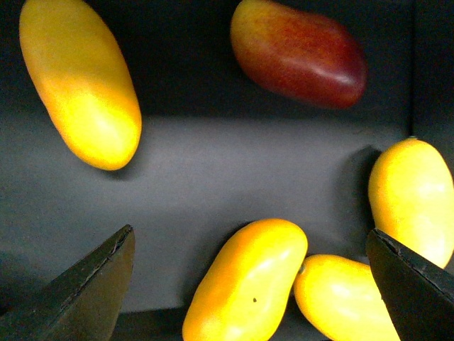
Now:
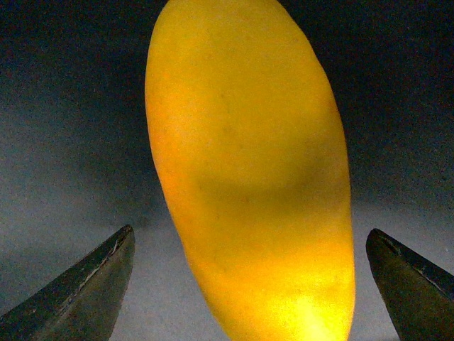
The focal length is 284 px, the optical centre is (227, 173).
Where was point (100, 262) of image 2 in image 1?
on the gripper
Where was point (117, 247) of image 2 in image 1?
on the gripper
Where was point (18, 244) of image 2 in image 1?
out of view
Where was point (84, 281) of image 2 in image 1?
on the gripper
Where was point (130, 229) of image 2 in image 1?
on the gripper
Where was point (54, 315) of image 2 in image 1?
on the gripper
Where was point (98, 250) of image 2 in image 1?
on the gripper
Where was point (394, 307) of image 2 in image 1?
on the gripper
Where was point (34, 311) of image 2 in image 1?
on the gripper
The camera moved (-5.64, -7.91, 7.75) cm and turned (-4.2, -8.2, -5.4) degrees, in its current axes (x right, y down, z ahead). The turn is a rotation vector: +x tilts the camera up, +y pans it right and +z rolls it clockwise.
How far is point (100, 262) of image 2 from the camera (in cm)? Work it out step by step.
Match in image 1: it moves with the camera, so can't triangulate
Depth by eye ≈ 7.8 cm
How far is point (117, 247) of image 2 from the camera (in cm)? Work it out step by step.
Match in image 1: it moves with the camera, so can't triangulate
Depth by eye ≈ 8.5 cm
